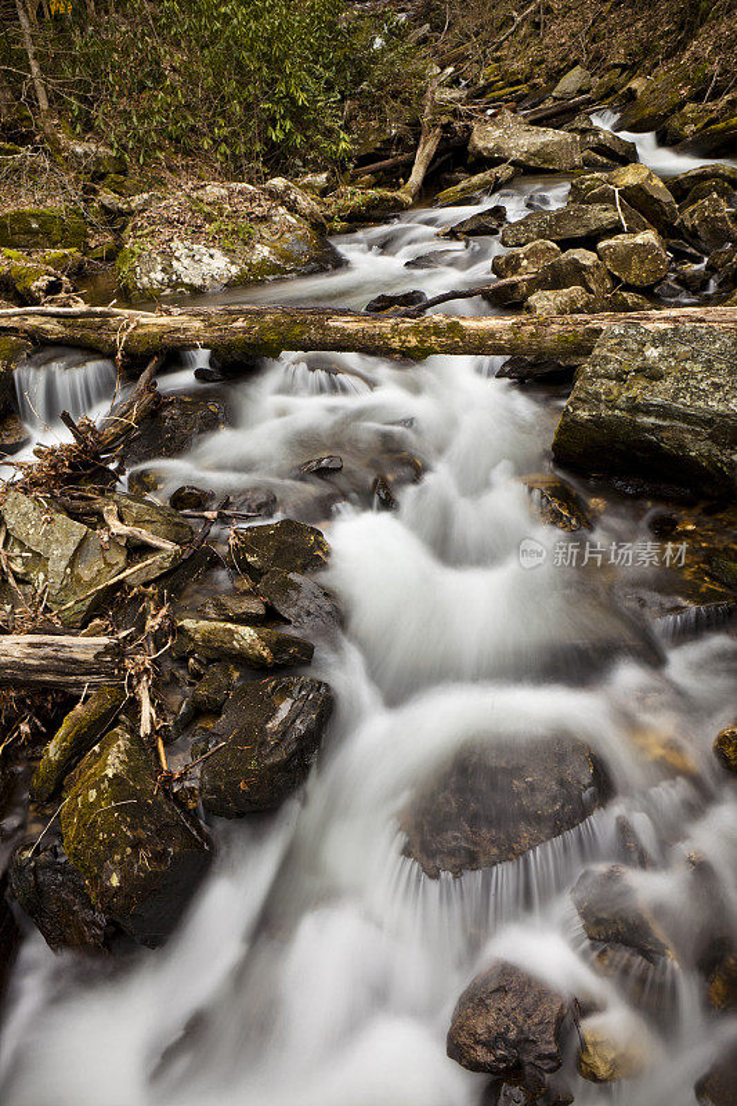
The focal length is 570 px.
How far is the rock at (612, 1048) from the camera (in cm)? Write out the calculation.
Endpoints: (577, 1050), (647, 1049)
Physical size ≈ 27.0 cm
Size in pixels = √((647 − 577)² + (1050 − 1049)²) = 70 px
Distance from the camera = focal length × physical size / size in pixels = 570 × 27.0 / 70 = 219.9 cm
